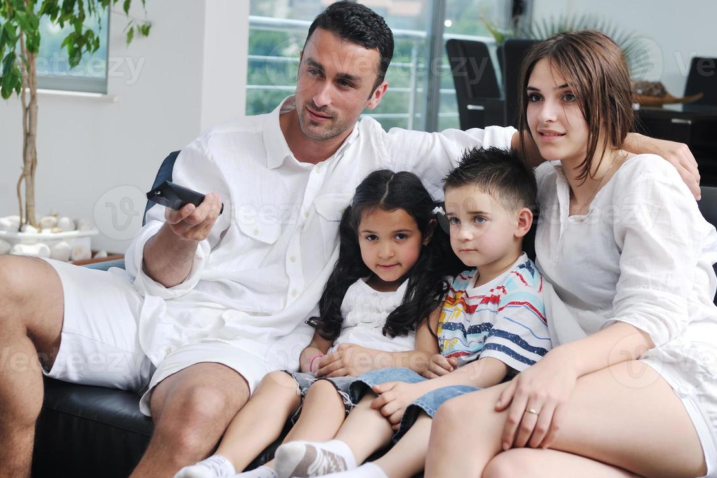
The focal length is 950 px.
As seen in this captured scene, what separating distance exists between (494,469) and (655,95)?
3.19 meters

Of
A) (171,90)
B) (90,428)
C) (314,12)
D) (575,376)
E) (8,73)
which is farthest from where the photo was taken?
(314,12)

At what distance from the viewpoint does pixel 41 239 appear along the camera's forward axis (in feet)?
10.5

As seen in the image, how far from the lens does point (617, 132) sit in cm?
158

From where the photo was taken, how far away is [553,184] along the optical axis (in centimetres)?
170

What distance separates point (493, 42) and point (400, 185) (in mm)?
4196

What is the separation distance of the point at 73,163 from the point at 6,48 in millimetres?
487

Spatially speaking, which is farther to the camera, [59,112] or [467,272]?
[59,112]

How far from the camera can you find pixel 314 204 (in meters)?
1.86

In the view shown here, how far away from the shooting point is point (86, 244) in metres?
3.38

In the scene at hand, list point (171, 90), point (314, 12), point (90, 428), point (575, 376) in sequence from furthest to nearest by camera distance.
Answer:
point (314, 12), point (171, 90), point (90, 428), point (575, 376)

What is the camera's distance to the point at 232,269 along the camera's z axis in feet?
6.05

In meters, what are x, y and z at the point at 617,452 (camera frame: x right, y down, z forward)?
(0.36, 0.29, 1.31)

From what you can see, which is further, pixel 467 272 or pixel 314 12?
pixel 314 12

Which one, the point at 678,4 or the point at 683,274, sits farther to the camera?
the point at 678,4

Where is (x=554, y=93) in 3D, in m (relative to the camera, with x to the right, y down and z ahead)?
(0.32, -0.24, 1.56)

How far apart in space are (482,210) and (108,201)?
7.28 ft

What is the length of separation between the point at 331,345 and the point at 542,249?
443mm

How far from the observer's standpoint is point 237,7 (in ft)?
11.0

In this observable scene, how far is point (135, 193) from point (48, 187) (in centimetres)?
41

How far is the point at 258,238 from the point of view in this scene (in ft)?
6.03

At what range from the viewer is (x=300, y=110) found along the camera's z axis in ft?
6.04

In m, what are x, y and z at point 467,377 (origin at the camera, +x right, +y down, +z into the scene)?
(0.18, 0.22, 1.54)
